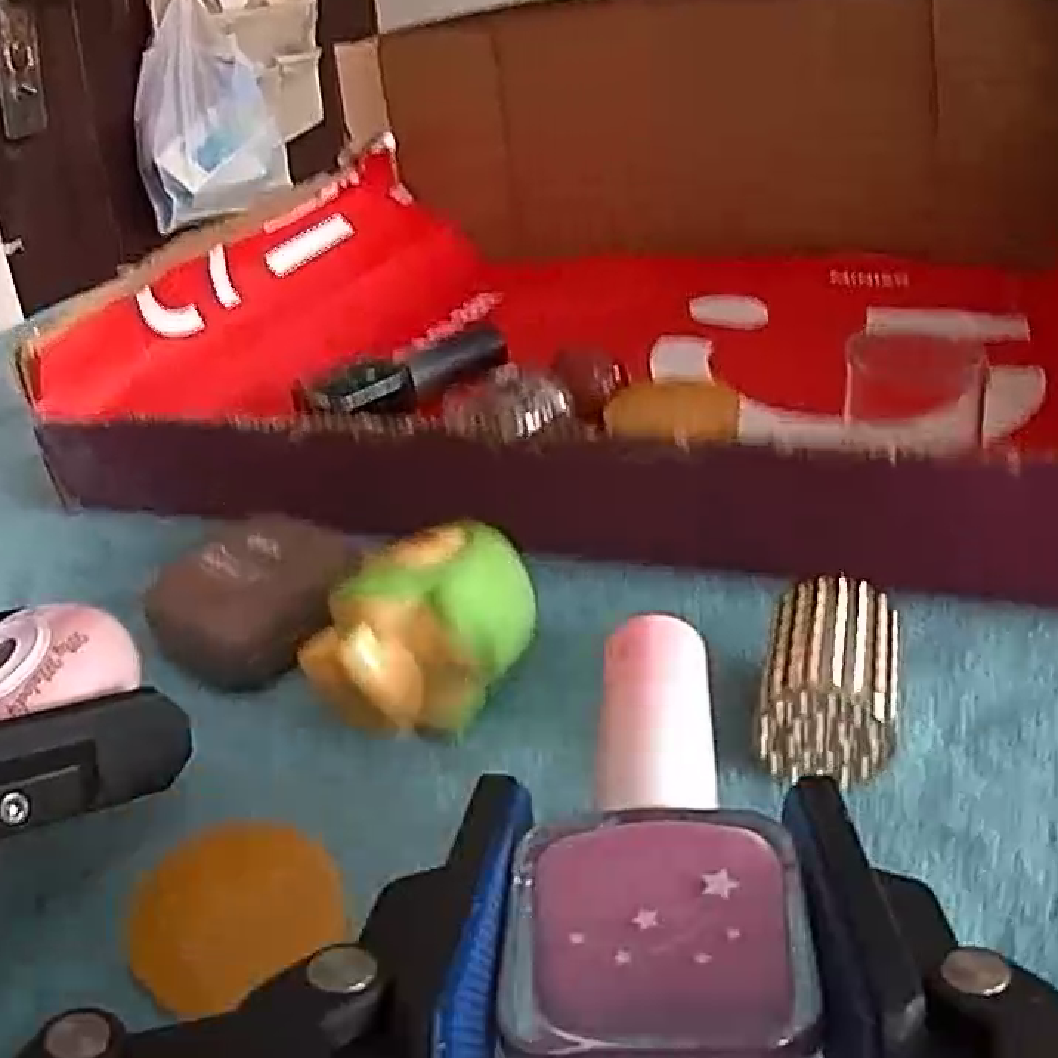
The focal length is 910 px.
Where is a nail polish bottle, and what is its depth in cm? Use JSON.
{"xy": [662, 996], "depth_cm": 8.7}
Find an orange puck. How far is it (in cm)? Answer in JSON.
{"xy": [235, 903], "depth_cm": 12.0}
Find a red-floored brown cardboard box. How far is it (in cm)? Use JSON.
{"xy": [835, 110], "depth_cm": 36.0}
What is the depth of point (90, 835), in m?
0.154
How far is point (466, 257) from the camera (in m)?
0.440
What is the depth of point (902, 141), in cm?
35.9
